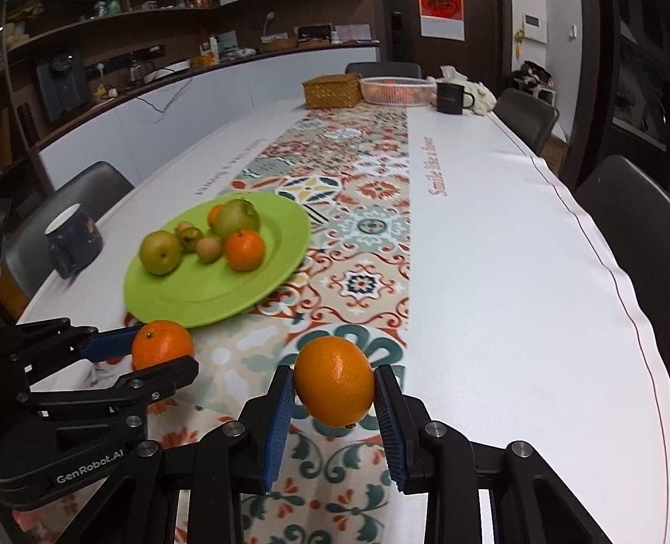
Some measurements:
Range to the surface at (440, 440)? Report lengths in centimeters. 6.6 centimeters
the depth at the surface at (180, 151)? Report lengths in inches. 49.5 inches
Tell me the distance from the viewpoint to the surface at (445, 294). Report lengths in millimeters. 247 millimeters
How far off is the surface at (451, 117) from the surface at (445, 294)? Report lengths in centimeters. 70.6 centimeters
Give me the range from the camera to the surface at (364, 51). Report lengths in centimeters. 151.3 centimeters
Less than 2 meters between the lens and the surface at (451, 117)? Yes
